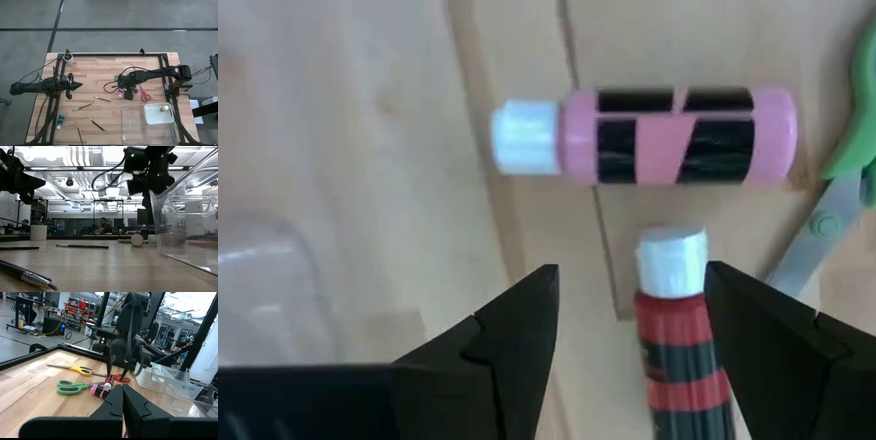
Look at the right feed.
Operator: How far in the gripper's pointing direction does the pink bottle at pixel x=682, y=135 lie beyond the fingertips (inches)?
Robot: about 1.3 inches
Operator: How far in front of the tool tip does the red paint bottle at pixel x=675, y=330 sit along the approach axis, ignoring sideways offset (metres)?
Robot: about 0.024 metres
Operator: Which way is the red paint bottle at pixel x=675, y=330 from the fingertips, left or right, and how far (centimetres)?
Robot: right: 1.6 centimetres
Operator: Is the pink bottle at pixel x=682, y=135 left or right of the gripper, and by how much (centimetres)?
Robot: right: 1.5 centimetres
